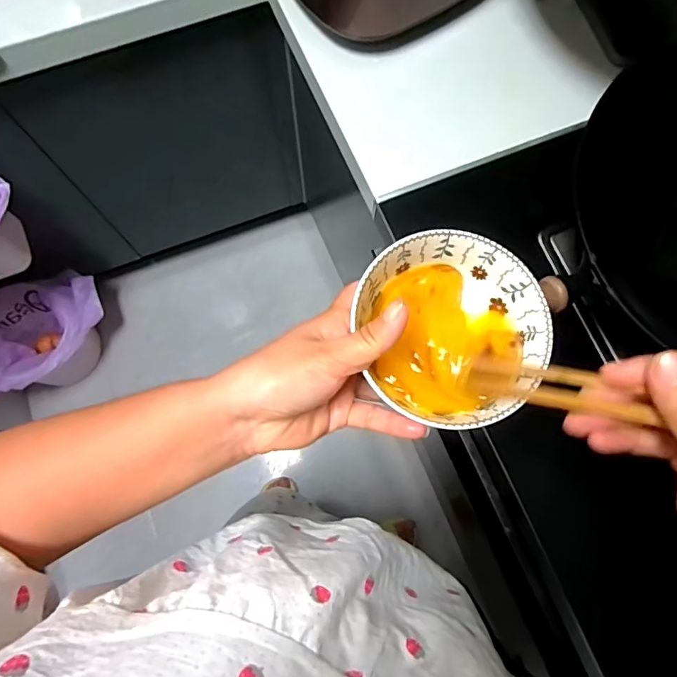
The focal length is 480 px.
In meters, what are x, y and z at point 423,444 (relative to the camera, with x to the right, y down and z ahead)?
(0.211, 0.265, 1.177)

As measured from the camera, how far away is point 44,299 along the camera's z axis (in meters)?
1.237

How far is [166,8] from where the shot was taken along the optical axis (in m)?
0.777

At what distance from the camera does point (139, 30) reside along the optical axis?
2.594 ft

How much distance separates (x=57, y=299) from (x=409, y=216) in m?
0.971

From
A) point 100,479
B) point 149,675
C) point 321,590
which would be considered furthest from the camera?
point 100,479

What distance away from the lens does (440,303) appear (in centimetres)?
29.5

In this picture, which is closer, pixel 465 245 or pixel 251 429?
pixel 251 429

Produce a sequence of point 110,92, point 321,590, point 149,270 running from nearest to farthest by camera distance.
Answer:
1. point 321,590
2. point 110,92
3. point 149,270

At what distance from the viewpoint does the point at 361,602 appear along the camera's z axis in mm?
251

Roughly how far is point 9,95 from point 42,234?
0.366 m

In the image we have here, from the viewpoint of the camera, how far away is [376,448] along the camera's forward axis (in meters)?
1.330

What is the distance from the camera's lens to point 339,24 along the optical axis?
0.657m

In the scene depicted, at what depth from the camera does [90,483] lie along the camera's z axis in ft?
0.839

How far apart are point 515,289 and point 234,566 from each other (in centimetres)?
22.3

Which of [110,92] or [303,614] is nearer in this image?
[303,614]

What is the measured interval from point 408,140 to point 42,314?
114.1 cm

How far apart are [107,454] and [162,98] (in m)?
1.134

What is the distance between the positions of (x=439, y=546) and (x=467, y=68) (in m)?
1.070

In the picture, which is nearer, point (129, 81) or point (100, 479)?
point (100, 479)

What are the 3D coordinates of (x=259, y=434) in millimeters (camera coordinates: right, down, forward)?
(-41, 51, 249)

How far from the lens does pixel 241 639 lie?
199mm

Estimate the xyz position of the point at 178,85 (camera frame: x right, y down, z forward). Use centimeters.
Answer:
(-37.9, -60.1, 116.3)
